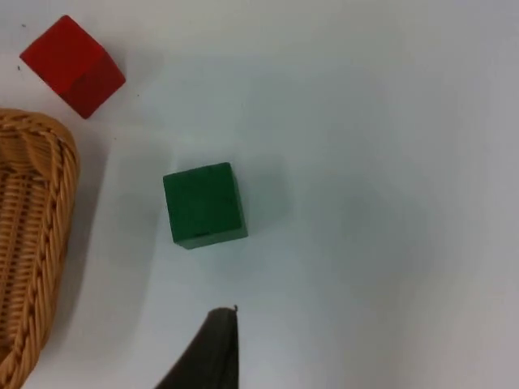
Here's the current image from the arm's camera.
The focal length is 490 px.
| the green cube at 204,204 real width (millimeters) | 51 |
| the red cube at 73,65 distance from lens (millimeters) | 368 |
